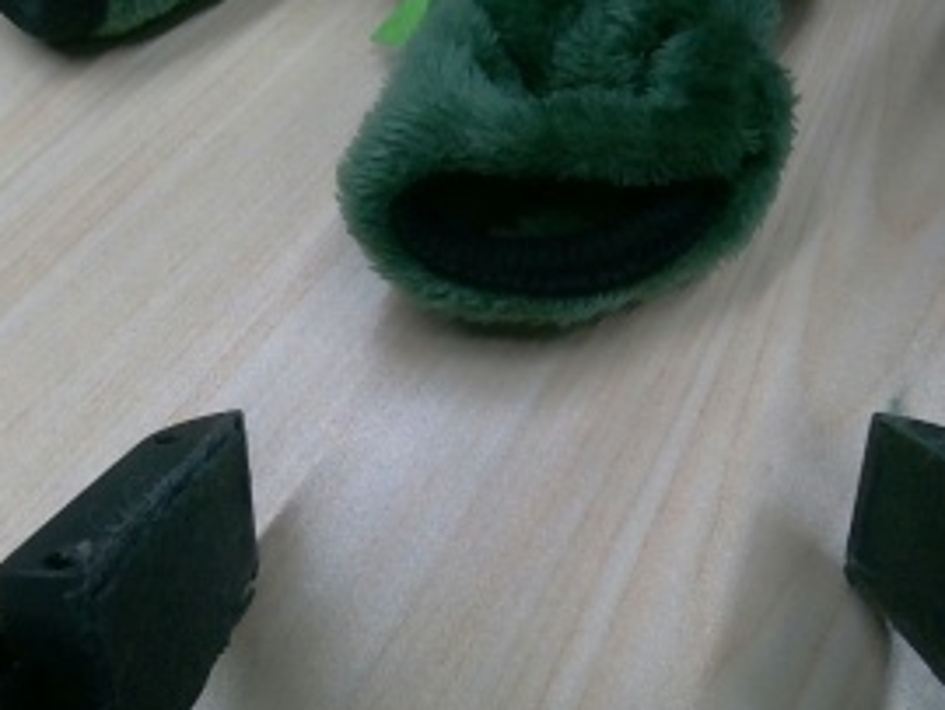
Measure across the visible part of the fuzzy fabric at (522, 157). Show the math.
Real size ≈ 6.1 cm
Edges: (344, 157), (782, 157)
Apparent size = 782 - 344 = 438 px
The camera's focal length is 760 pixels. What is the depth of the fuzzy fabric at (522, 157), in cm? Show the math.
Distance from the camera = focal length × real size / apparent size = 760 × 6.1 / 438 = 10.6 cm
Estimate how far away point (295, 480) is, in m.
0.109
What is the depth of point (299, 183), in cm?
13.5
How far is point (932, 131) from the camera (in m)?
0.141
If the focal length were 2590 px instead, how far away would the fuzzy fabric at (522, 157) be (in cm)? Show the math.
Distance from the camera = focal length × real size / apparent size = 2590 × 6.1 / 438 = 36.1 cm
